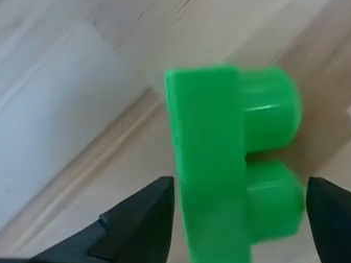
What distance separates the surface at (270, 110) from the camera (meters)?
The surface at (270, 110) sits about 0.100 meters away.
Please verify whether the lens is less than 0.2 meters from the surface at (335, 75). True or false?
True.
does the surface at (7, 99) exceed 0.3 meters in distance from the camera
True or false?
False.
